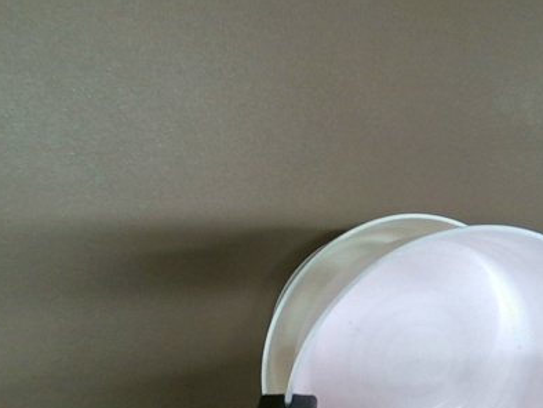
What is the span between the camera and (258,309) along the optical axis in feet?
0.781

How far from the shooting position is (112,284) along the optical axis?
0.226 m

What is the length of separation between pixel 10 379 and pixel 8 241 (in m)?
0.056

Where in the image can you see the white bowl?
[309,288]

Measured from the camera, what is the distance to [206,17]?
228mm

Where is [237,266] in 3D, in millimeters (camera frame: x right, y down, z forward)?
(-14, 28, 235)

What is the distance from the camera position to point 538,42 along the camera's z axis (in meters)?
0.258

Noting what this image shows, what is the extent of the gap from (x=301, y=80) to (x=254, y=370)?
13.1 cm

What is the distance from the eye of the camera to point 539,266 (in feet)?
0.578

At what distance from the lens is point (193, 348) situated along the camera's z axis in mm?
234

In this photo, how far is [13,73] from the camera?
216 millimetres

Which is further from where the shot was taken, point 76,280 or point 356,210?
point 356,210

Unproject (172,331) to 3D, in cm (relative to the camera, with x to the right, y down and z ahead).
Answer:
(-4.2, 5.5, 23.2)

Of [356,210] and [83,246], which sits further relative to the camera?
[356,210]

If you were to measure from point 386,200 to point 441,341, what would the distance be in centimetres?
7.0

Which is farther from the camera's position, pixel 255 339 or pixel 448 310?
pixel 255 339

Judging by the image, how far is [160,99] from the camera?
0.226 m

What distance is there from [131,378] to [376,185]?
13.7 centimetres

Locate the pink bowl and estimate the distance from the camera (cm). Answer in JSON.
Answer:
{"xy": [481, 370], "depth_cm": 20.8}
